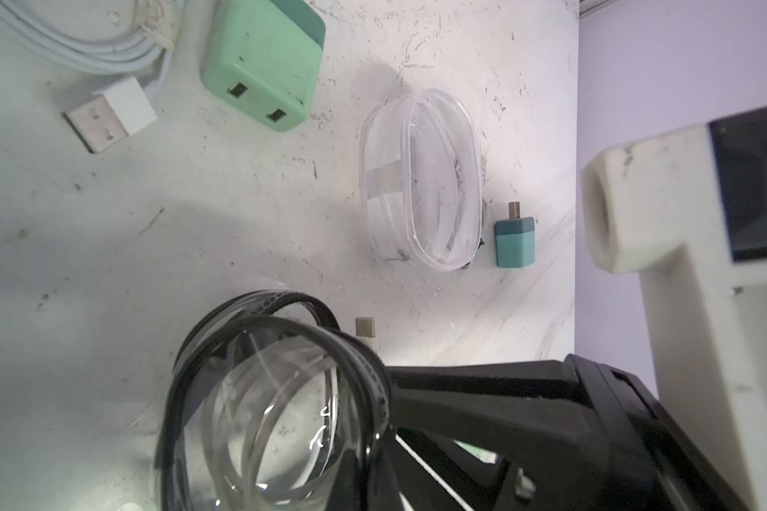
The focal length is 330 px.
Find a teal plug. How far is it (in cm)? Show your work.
Position in the image: (515, 229)
Edges: (514, 201), (514, 267)
Size in pixels = 267 − 201 = 66 px
True size ≈ 6.3 cm
Depth = focal length × true size / size in pixels = 330 × 6.3 / 66 = 31.5 cm
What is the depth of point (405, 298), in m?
0.23
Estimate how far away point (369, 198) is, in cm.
19.4
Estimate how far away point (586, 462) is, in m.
0.08
